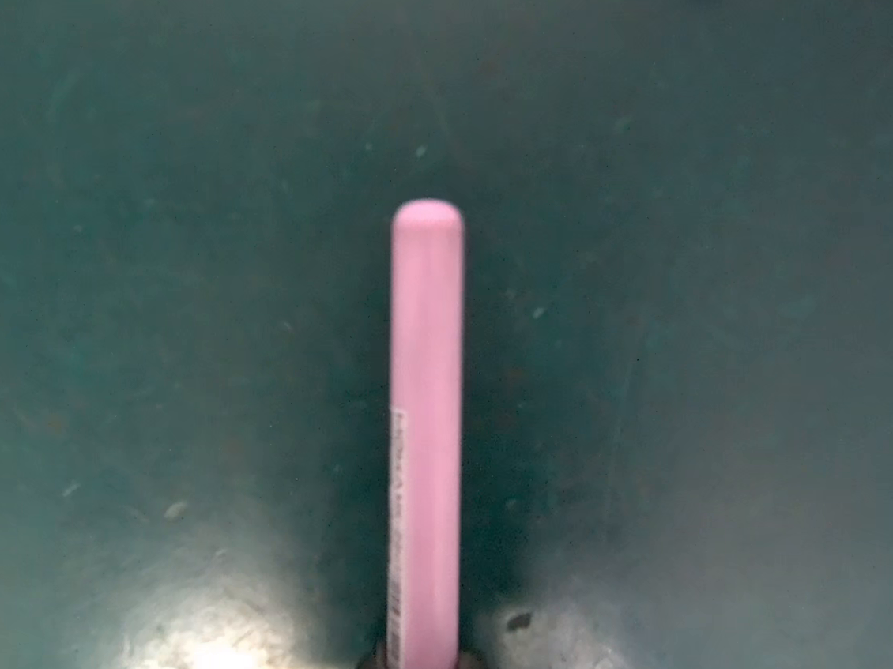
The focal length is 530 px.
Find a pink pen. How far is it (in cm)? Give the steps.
Position in the image: (430, 226)
Edges: (390, 534), (458, 535)
Span in pixels = sqrt((458 - 390)^2 + (535 - 534)^2) = 68 px
Real span ≈ 1.0 cm
Depth = focal length * real span / span in pixels = 530 * 1.0 / 68 = 7.8 cm
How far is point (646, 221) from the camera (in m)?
0.085
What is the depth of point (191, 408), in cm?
8.8
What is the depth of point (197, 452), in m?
0.090
